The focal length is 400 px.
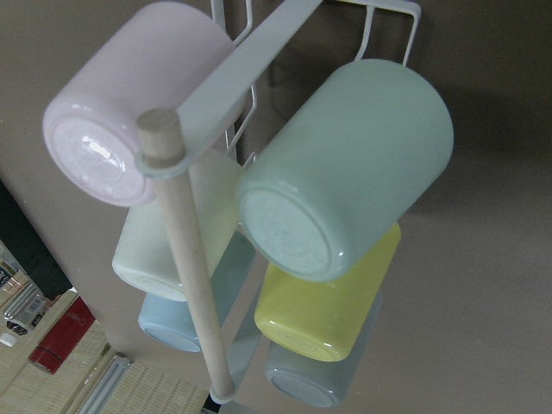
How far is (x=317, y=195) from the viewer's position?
142 millimetres

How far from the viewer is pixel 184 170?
5.51 inches

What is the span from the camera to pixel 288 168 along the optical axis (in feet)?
0.482

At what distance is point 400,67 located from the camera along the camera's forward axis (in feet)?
0.574

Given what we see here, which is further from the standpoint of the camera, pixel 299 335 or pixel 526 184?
pixel 526 184

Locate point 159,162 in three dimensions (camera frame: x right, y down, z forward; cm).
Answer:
(-3.9, -1.6, 13.4)

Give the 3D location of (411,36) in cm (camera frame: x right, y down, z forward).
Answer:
(7.8, -9.9, 23.0)

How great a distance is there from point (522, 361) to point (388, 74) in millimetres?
392

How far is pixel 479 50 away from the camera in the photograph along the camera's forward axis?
235mm

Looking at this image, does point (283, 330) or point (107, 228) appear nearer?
point (283, 330)

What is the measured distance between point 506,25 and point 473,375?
1.324ft

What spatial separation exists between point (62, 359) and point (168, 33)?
2.924 ft

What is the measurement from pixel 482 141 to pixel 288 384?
0.685ft

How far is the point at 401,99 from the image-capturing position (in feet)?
0.545

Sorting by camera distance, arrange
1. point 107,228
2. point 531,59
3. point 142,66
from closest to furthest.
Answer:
point 142,66 < point 531,59 < point 107,228

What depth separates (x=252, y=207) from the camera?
16.3 cm

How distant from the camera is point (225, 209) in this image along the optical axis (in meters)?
0.244

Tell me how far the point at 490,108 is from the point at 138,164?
224mm

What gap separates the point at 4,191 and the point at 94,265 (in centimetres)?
17.1

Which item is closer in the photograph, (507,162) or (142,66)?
(142,66)

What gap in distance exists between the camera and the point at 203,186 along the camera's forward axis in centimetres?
23.9

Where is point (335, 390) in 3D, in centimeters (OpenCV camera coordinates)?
(3.7, 11.4, 25.2)

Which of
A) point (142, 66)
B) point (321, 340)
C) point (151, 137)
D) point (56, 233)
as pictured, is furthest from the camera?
point (56, 233)
